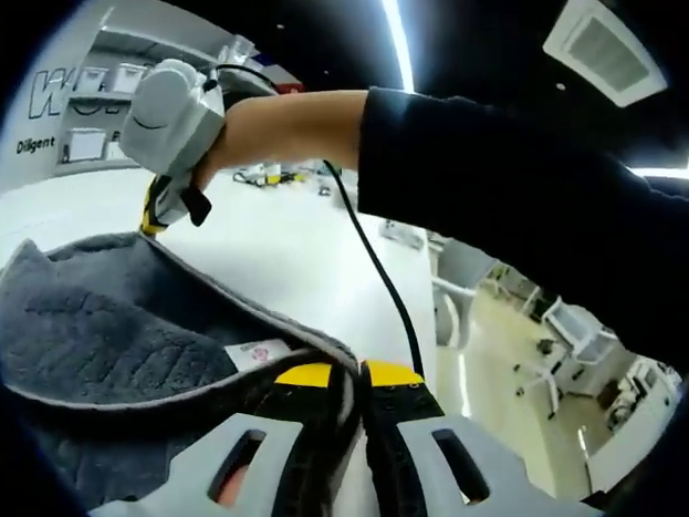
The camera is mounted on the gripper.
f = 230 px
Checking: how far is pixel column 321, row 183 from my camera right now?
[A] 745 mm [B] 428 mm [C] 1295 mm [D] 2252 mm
[C]
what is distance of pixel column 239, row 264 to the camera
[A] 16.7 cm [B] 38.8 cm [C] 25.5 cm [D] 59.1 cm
[C]
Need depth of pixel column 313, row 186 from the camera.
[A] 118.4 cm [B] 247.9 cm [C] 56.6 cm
[A]
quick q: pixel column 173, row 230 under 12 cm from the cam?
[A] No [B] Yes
[A]
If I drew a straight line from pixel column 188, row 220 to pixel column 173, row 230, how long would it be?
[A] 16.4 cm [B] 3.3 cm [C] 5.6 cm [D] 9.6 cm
[C]
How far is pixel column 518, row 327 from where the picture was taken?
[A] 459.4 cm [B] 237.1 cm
[B]
